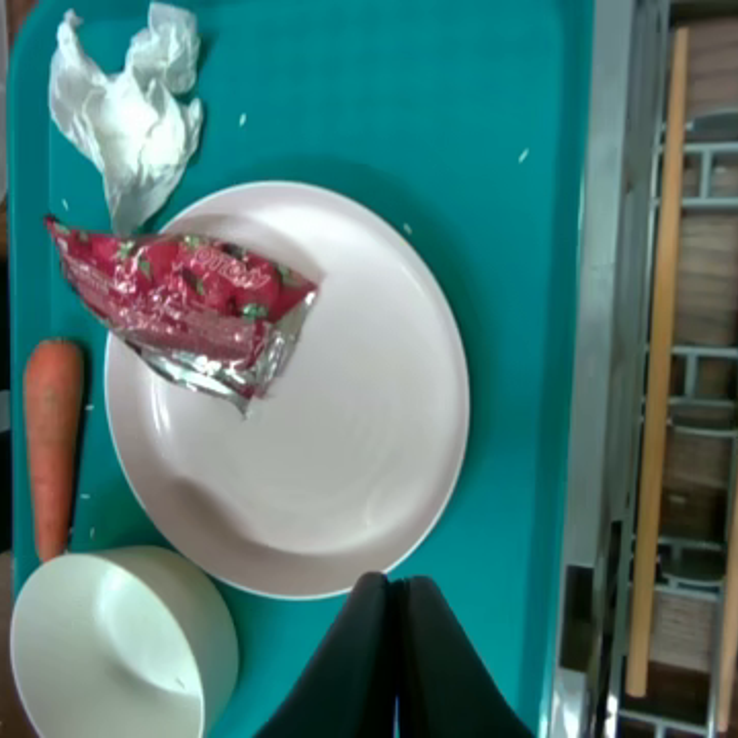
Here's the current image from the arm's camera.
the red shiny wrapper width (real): 0.06m
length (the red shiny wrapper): 0.11m
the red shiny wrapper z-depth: 0.29m
